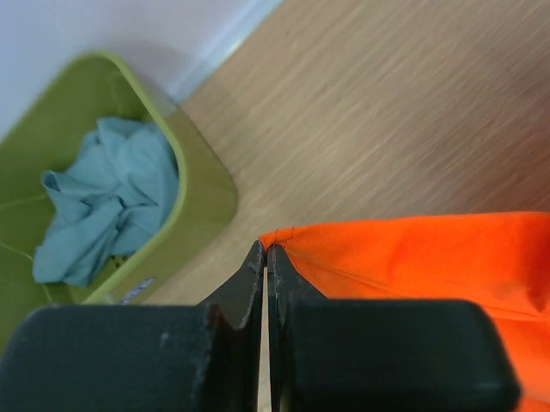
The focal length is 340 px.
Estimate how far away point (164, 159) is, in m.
0.424
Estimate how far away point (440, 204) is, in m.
0.421
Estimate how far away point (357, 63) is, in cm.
47.1
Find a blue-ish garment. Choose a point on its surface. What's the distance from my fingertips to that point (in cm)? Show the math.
Where the fingertips would meet: pixel (268, 249), depth ≈ 14.9 cm
Blue-ish garment: pixel (113, 199), depth ≈ 49.5 cm
Forward = object depth - fingertip depth = 49.5 - 14.9 = 34.6 cm
Right of the fingertips ≈ -23.6 cm
Down from the fingertips ≈ -3.1 cm
Straight-line distance = sqrt(forward^2 + right^2 + down^2) = sqrt(34.6^2 + (-23.6)^2 + (-3.1)^2) = 42.0 cm
